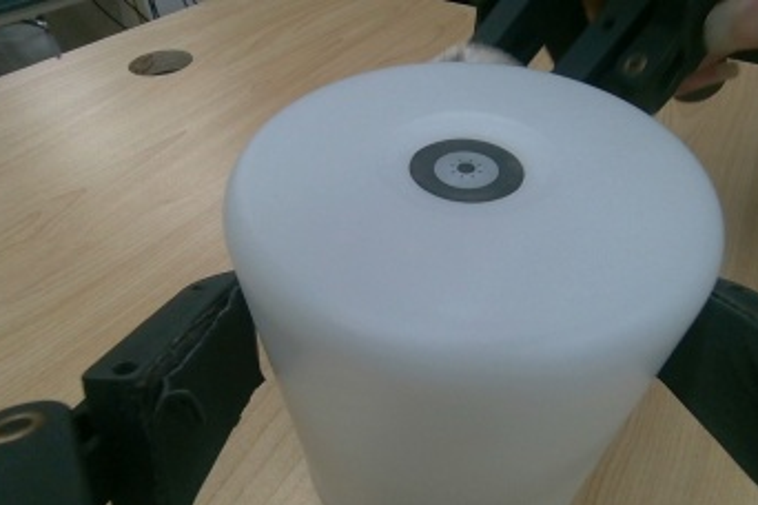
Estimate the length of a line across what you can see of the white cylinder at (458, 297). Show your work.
Actual size ≈ 5.9 cm
Edges: (247, 297), (705, 297)
Apparent size = 705 - 247 = 458 px
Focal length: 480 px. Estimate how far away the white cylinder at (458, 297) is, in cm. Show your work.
Distance from the camera = focal length * actual size / apparent size = 480 * 5.9 / 458 = 6.2 cm
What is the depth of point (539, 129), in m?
0.080
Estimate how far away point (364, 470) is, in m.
0.079
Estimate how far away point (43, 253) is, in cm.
23.7
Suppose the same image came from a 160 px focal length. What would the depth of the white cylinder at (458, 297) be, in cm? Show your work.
Distance from the camera = focal length * actual size / apparent size = 160 * 5.9 / 458 = 2.1 cm
